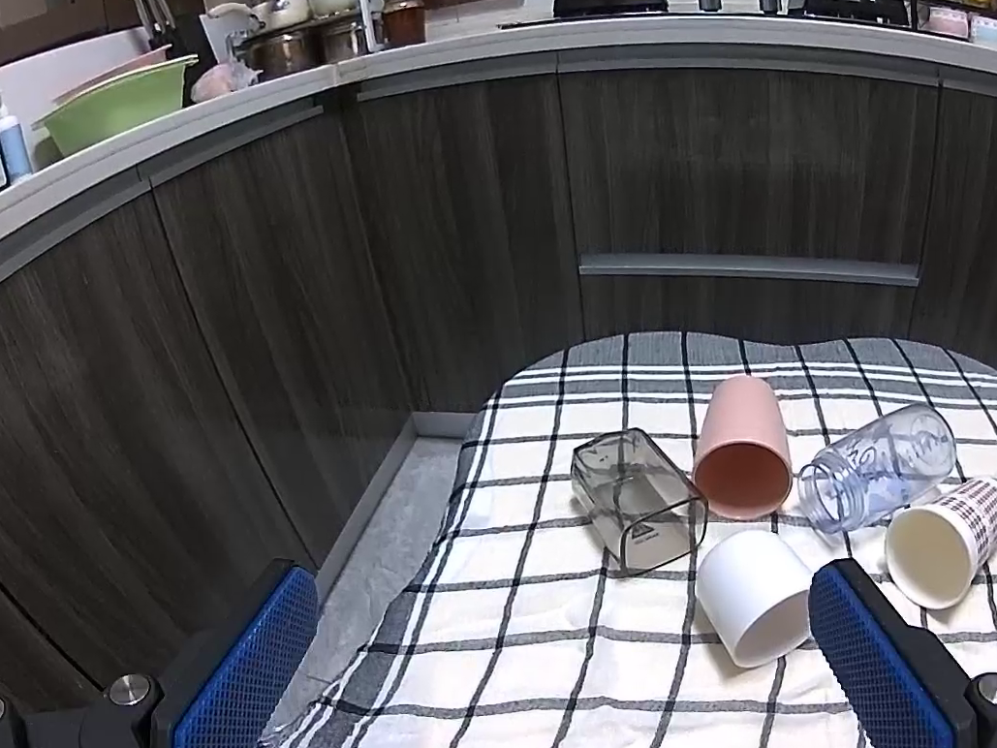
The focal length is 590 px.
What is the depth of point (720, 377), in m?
0.570
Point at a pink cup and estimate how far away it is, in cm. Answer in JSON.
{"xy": [744, 452], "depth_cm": 42.6}
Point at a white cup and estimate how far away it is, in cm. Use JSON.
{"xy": [938, 544], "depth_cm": 31.6}
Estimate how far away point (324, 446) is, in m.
0.915
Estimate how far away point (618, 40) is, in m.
0.722
